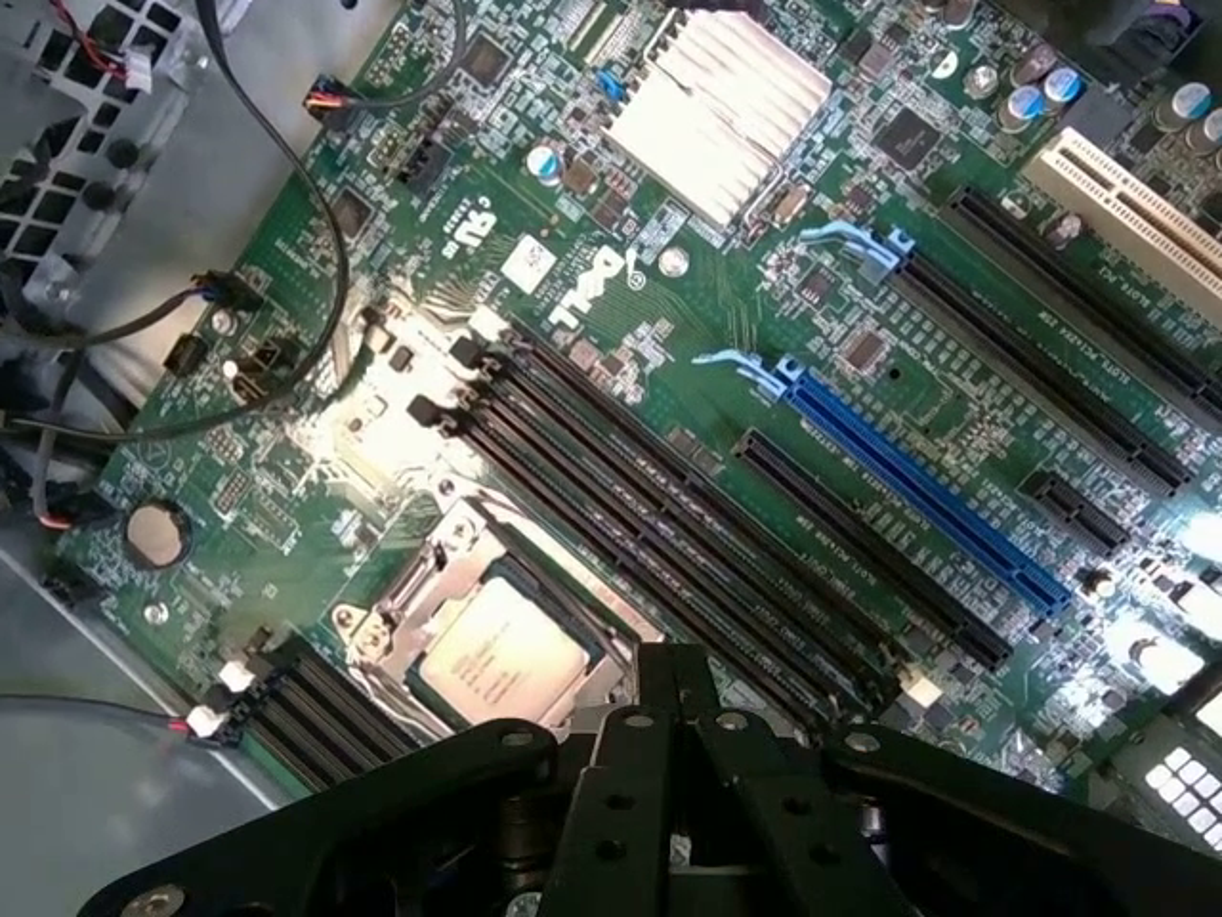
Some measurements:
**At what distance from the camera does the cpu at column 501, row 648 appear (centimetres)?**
22.2

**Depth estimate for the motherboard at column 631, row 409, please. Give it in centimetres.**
21.4

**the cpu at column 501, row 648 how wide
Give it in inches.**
1.4

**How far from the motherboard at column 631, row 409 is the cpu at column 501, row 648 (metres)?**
0.080

